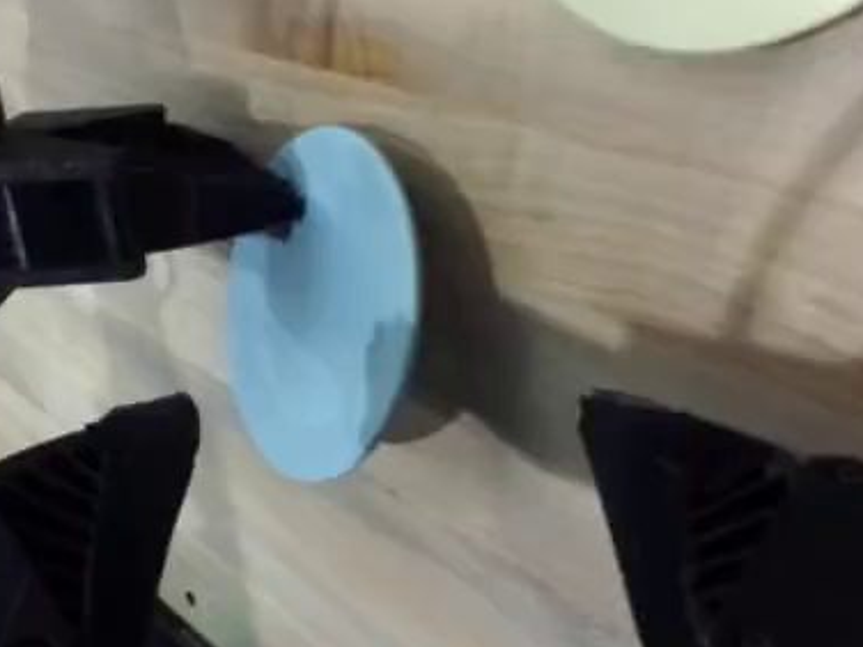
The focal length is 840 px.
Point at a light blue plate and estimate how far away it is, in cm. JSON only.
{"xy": [324, 285], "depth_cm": 27.5}
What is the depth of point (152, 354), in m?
0.39
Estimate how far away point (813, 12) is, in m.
0.17
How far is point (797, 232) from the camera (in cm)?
19.0
